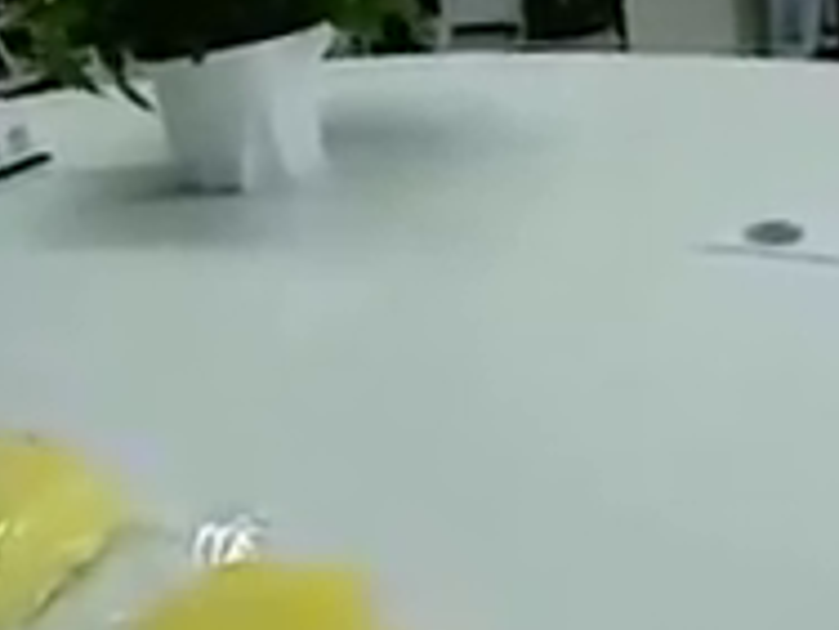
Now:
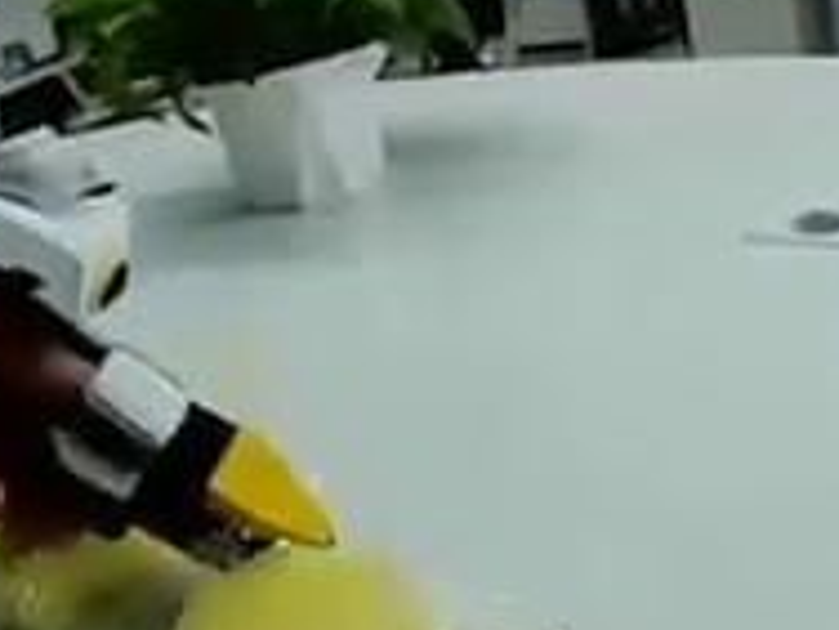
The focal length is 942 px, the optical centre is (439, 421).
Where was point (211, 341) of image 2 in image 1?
[152, 327]
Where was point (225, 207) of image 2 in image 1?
[163, 185]
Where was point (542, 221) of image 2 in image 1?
[490, 217]
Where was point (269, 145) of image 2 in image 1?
[213, 124]
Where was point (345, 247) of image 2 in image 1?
[289, 234]
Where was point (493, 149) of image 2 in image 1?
[436, 138]
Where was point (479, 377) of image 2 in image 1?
[432, 380]
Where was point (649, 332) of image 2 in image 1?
[603, 340]
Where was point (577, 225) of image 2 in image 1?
[527, 223]
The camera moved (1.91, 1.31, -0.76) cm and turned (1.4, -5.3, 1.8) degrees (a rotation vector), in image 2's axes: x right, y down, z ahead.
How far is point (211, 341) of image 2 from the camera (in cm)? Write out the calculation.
Match in image 1: (152, 327)
Lens distortion: too large to triangulate
Estimated depth: about 59.3 cm
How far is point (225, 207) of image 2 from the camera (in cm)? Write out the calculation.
Match in image 1: (163, 185)
Lens distortion: too large to triangulate
Estimated depth: about 88.4 cm
